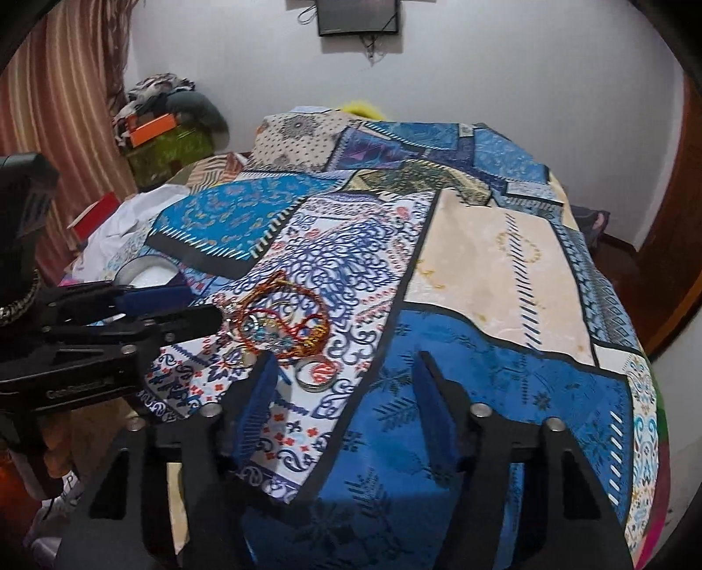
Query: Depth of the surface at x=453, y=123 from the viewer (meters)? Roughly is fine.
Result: The camera is 0.65 meters from the surface at x=453, y=123.
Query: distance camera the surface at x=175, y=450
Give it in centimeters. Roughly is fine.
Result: It's roughly 6 centimeters from the lens.
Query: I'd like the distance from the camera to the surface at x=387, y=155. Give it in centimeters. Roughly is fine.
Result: Close to 58 centimeters.
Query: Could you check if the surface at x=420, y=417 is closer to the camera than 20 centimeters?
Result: Yes.
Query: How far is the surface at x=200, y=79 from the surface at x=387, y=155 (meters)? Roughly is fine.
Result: The distance is about 1.57 meters.
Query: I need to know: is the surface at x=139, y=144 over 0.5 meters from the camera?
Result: Yes.
